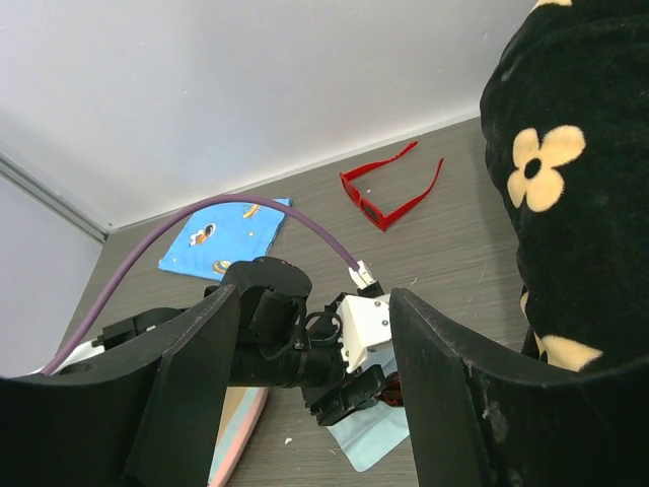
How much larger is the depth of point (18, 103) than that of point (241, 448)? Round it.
about 27 cm
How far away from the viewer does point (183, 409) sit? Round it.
about 9 cm
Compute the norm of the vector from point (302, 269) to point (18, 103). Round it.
about 64 cm
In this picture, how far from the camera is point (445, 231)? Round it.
about 59 cm
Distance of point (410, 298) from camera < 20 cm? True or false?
true
